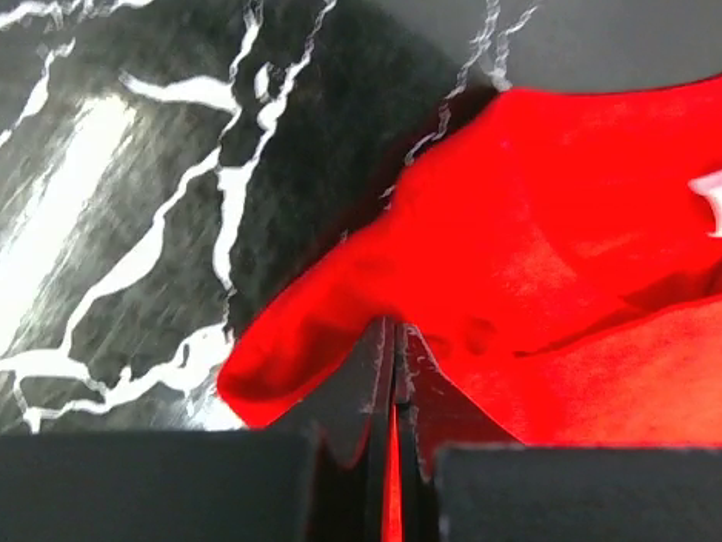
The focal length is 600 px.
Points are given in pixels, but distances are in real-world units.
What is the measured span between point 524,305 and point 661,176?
0.050m

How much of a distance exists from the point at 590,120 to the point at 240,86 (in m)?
0.084

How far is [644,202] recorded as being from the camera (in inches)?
5.96

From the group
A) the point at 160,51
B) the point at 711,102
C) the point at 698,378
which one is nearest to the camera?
the point at 160,51

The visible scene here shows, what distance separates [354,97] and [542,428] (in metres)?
0.105

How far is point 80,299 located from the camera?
0.144 m

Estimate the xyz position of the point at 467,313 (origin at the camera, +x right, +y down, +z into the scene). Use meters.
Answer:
(0.027, 0.011, 0.151)

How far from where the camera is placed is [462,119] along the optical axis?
14.3 centimetres

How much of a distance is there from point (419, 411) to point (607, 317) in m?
0.092

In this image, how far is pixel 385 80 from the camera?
5.39 inches

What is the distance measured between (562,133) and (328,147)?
0.057m

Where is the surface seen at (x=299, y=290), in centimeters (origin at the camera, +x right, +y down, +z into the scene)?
(-1.4, 0.4, 14.3)

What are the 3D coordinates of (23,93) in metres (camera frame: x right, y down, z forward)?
(-0.069, -0.037, 0.127)

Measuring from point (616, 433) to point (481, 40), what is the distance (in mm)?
119

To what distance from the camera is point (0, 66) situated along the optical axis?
0.408 feet

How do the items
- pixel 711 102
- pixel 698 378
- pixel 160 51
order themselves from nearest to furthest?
pixel 160 51, pixel 711 102, pixel 698 378

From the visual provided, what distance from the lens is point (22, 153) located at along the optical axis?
131mm

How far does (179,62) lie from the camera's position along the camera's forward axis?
0.129 meters

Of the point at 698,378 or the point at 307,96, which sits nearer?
the point at 307,96

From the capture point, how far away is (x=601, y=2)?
138mm

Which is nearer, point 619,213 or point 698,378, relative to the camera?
point 619,213

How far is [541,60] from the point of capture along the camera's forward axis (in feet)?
0.462
